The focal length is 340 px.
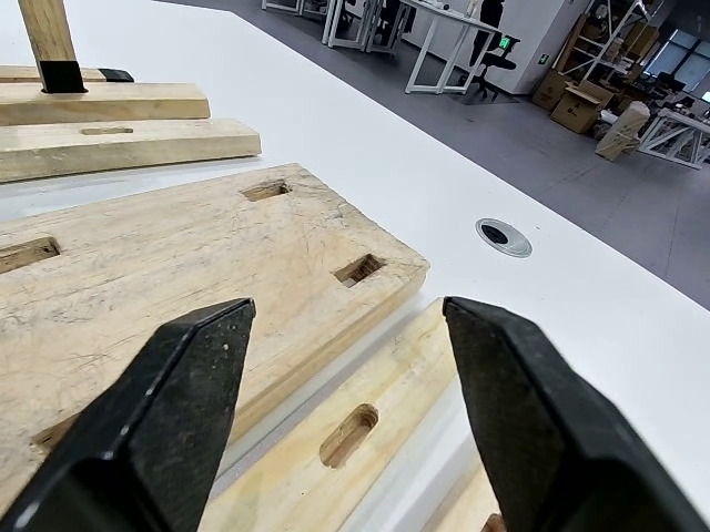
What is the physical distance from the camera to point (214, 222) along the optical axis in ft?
0.64

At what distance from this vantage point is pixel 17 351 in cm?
11.6

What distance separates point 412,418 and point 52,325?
14.7 cm

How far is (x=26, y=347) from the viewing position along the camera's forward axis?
0.389 feet

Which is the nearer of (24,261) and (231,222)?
(24,261)

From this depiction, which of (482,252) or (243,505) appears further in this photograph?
(482,252)

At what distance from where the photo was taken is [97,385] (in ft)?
0.38

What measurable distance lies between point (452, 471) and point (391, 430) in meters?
0.04

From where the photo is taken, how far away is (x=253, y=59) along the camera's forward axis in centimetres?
50.3

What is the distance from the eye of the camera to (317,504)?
0.12 metres

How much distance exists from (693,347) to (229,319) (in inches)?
15.45

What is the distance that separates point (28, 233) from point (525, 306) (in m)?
0.31

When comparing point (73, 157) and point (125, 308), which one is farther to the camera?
point (73, 157)

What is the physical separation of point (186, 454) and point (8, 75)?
0.37 m

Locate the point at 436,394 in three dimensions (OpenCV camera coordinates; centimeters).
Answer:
(4.0, 5.1, 15.9)

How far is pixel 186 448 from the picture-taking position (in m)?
0.06

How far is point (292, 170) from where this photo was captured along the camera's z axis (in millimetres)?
260

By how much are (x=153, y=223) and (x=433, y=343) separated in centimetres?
16.2

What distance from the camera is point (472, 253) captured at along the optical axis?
0.30 meters

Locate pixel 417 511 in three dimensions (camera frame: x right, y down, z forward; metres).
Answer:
(0.028, 0.095, 0.143)

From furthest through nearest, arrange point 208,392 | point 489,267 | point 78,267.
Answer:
point 489,267
point 78,267
point 208,392

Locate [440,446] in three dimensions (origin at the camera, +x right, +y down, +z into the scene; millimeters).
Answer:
(44, 78, 166)

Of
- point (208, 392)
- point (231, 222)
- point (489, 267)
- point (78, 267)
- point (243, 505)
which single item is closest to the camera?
point (208, 392)
